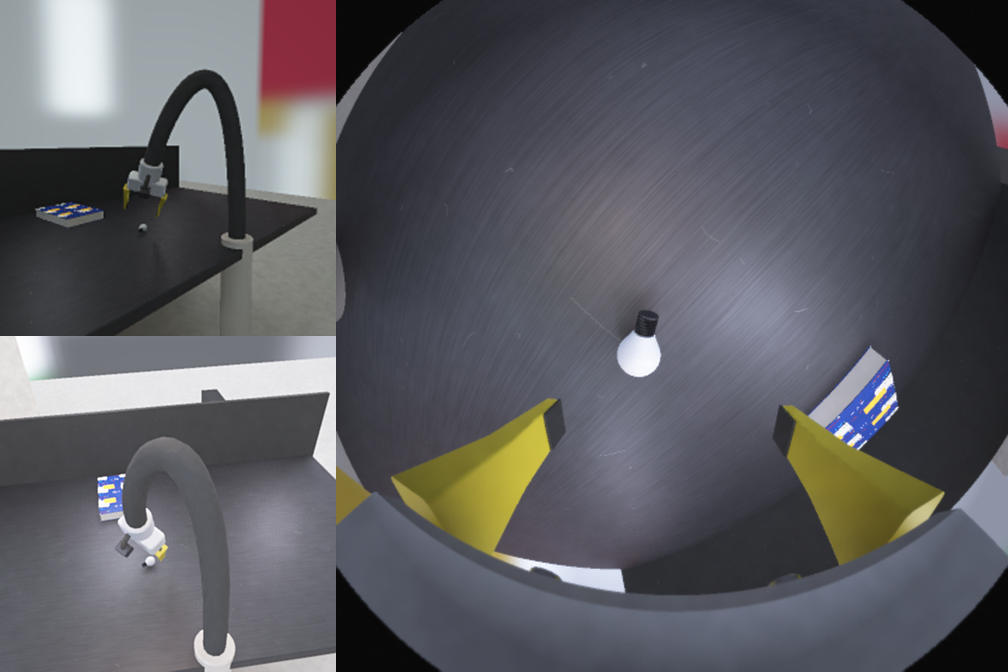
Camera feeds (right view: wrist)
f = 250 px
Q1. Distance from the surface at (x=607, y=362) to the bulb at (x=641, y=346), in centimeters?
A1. 3.8 cm

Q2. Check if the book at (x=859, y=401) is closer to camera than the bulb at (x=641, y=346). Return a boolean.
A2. False

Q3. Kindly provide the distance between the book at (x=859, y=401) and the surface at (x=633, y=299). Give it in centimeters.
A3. 27.7 cm

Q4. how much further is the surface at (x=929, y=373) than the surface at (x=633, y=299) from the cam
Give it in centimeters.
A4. 18.4 cm

